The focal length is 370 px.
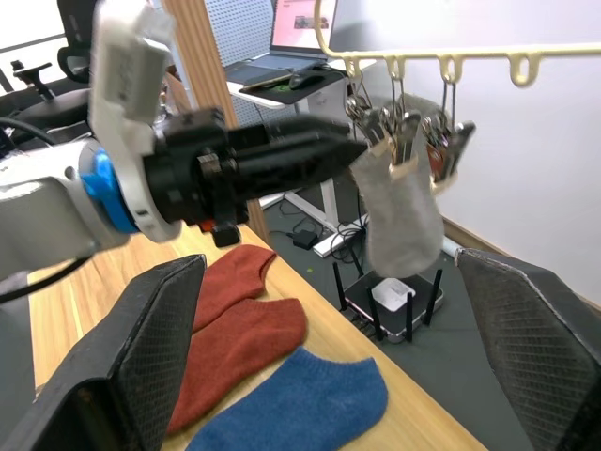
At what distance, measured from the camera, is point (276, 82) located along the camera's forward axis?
111.2cm

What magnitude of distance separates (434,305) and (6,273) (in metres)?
1.066

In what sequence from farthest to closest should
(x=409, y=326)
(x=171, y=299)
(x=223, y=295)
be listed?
(x=409, y=326) > (x=223, y=295) > (x=171, y=299)

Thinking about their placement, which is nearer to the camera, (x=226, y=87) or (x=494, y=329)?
(x=494, y=329)

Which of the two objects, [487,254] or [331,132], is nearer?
[487,254]

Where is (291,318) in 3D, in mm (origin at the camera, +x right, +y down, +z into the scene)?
(-8, 101, 381)

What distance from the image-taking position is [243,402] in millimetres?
324

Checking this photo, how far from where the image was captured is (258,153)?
7.37 inches

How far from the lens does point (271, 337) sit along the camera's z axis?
1.205 feet

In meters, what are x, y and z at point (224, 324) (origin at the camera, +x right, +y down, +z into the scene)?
(-0.080, 0.111, 0.393)

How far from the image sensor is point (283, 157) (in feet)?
0.610

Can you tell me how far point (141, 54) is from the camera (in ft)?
0.464

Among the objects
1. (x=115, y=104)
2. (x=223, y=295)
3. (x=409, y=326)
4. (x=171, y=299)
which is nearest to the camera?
(x=171, y=299)

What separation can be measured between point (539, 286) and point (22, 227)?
0.687 ft

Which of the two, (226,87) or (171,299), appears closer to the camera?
(171,299)

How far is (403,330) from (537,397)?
3.287ft

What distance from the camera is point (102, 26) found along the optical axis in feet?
0.435

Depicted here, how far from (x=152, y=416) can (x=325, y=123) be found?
16.9cm

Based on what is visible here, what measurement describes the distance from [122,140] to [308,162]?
0.287 feet

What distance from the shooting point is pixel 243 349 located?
35.9 centimetres

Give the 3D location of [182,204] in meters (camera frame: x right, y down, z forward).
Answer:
(-0.059, -0.009, 0.185)

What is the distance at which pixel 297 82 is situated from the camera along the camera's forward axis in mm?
1055

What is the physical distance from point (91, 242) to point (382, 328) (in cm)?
93.9
